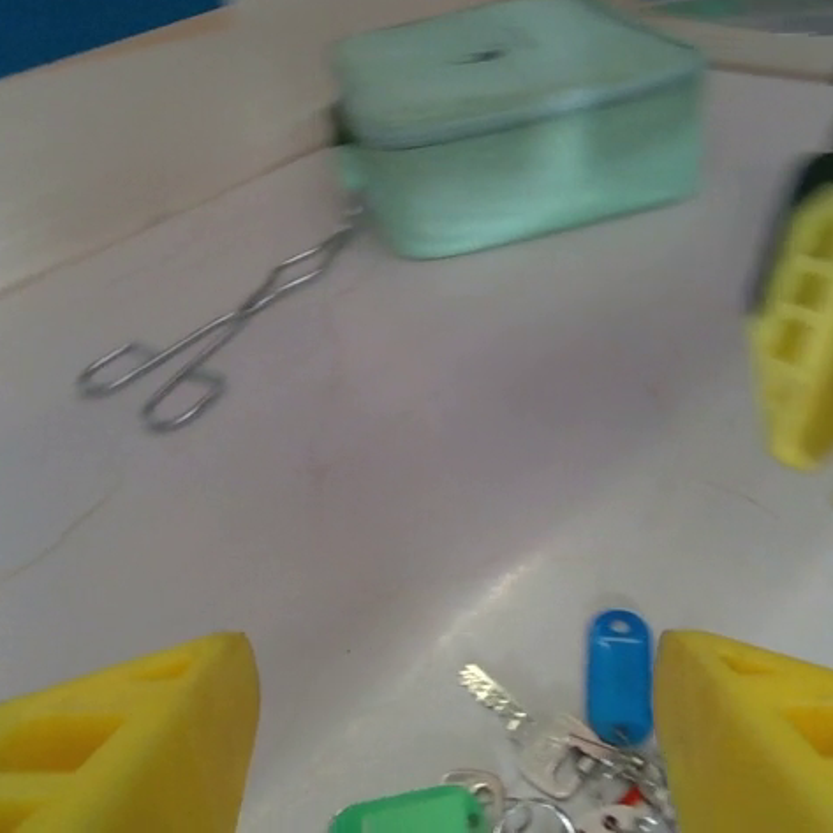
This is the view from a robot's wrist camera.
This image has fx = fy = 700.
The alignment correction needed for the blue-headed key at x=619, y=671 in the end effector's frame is 56 mm to the right and 106 mm down.
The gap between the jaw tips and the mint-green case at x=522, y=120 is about 374 mm.
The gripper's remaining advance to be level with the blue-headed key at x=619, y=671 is 100 mm.
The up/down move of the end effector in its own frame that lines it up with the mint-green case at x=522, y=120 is 49 mm up.
